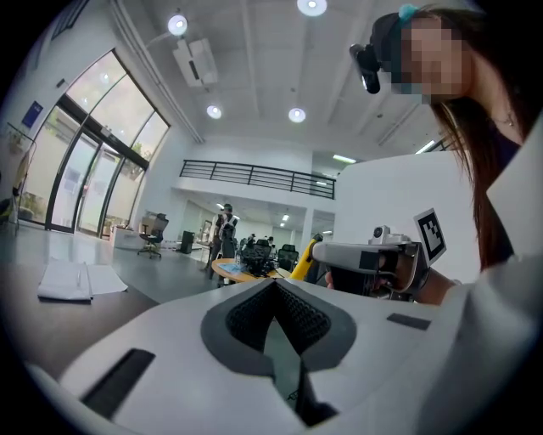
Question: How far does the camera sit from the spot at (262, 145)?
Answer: 458.9 centimeters

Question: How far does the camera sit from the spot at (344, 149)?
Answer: 449.9 centimeters

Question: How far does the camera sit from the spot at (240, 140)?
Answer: 462.8 centimeters

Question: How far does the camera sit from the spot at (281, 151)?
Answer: 454.8 centimeters

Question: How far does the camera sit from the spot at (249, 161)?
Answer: 445.7 centimeters

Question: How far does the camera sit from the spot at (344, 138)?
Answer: 447.3 centimeters

